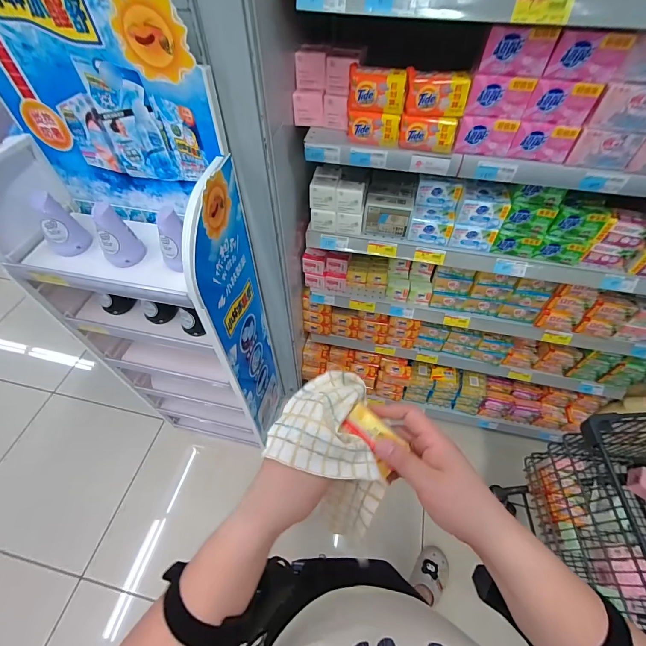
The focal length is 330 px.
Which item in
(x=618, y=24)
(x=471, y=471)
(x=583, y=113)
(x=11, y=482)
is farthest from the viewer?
(x=11, y=482)

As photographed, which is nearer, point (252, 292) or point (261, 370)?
point (252, 292)

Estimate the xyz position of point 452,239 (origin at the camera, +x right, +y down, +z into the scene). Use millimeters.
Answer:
(342, -220, 868)

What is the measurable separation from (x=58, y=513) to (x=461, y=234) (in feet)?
6.415

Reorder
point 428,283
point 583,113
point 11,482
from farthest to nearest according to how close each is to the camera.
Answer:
1. point 11,482
2. point 428,283
3. point 583,113

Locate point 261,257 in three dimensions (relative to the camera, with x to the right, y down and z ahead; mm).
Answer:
(-163, -172, 868)

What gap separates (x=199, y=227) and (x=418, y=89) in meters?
0.485

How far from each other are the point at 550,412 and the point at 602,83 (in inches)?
46.04

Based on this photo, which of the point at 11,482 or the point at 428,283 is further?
the point at 11,482

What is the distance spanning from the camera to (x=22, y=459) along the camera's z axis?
1.395 meters

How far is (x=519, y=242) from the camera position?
2.767ft

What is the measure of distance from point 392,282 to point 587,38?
0.681 meters

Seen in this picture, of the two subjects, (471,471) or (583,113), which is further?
(583,113)

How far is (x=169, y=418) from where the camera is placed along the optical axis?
140.6cm

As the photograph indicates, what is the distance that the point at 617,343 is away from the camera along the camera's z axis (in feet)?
3.448

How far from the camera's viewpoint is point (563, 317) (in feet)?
3.297

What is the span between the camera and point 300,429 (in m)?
0.301

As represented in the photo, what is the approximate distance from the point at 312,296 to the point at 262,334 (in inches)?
8.62

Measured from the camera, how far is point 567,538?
819 millimetres

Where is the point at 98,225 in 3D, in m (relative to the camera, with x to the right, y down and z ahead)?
(-0.430, -0.187, 0.629)

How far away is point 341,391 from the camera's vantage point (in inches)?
13.36

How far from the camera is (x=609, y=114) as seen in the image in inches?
23.27

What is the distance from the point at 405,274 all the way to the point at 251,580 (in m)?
0.956
